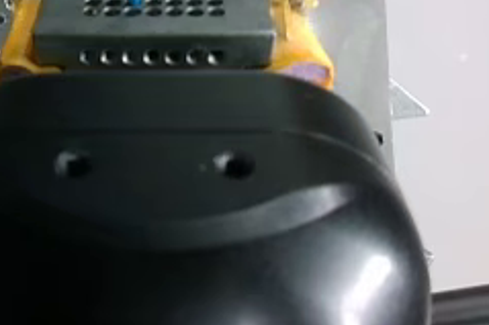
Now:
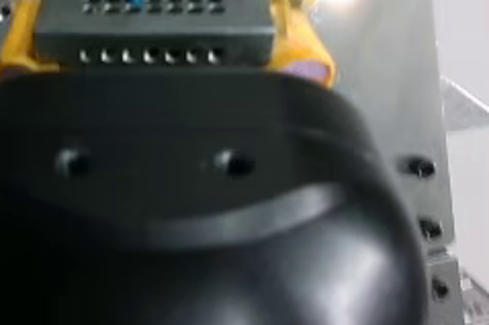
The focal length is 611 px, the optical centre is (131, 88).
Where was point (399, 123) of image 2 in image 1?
[361, 109]
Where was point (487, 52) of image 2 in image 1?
[422, 65]
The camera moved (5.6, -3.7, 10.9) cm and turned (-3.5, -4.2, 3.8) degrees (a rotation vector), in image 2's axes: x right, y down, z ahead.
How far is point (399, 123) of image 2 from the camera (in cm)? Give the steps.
In image 1: (361, 109)
Lens distortion: small
Corrected for the turn = (361, 109) rotated by (3.5, 4.2, -3.8) degrees = (413, 54)
Parallax in y = 54 - 123 = -69 px
Pixels from centre = 54 - 88 = -34 px
Depth = (focal length * move down - pixels from centre * move ahead) / parallax = (611 * (-3.7) - (-34) * 10.9) / (-69) = (-2260.7 - (-370.6)) / (-69) = -1890.1 / (-69) = 27.4 cm
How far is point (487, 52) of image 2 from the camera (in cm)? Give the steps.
In image 1: (422, 65)
Lens distortion: small
Corrected for the turn = (422, 65) rotated by (3.5, 4.2, -3.8) degrees = (477, 4)
Parallax in y = 4 - 52 = -48 px
Pixels from centre = 4 - 88 = -84 px
Depth = (focal length * move down - pixels from centre * move ahead) / parallax = (611 * (-3.7) - (-84) * 10.9) / (-48) = (-2260.7 - (-915.6)) / (-48) = -1345.1 / (-48) = 28.0 cm
